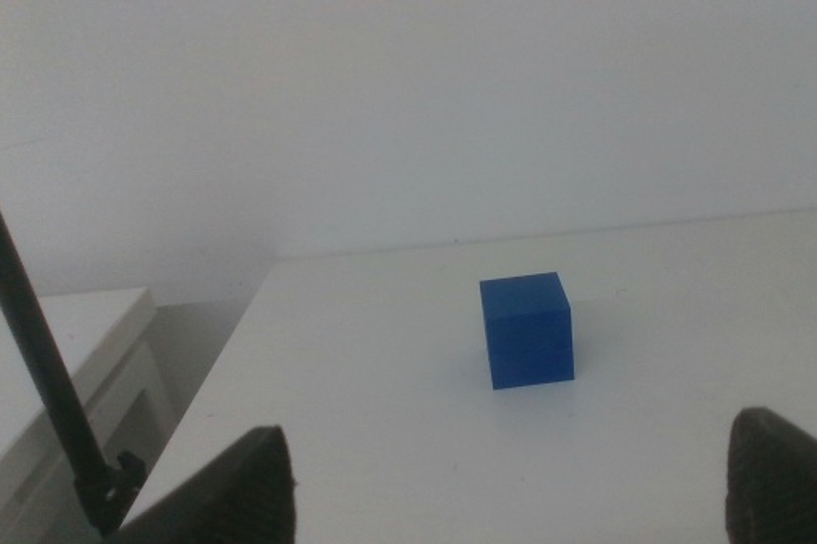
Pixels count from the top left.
<question>Suppose the right side of the image were blacked out. Would the thin black rod at x=13, y=293 be hidden? Format: JSON</question>
<answer>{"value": "no"}</answer>
<question>Suppose this photo were printed on window glass so it reads correctly from indoors. Seen from indoors, is the thin black rod at x=13, y=293 to the left or right of the blue cube at x=526, y=307? Format: JSON</question>
<answer>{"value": "left"}</answer>
